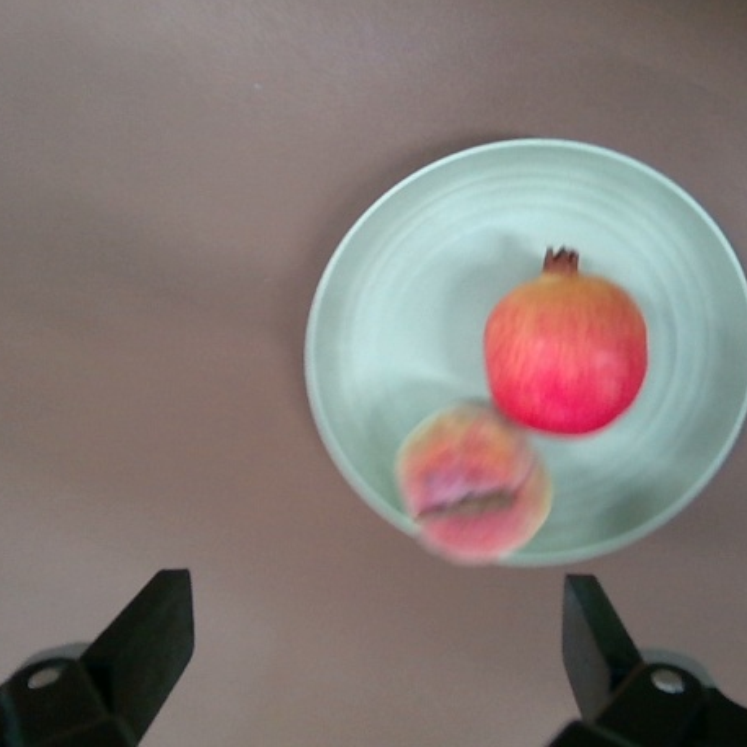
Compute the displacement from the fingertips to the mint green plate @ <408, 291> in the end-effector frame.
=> Move the gripper 0.4 cm right, 7.5 cm up and 17.6 cm forward.
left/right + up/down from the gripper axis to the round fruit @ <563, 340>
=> Aligning the claw with the round fruit @ <563, 340> in the tool frame takes 7.1 cm right and 5.5 cm up.
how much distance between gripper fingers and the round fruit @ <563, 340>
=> roughly 14.5 cm
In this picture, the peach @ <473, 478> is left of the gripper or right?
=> Easy: right.
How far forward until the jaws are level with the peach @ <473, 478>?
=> The peach @ <473, 478>: 13.9 cm.
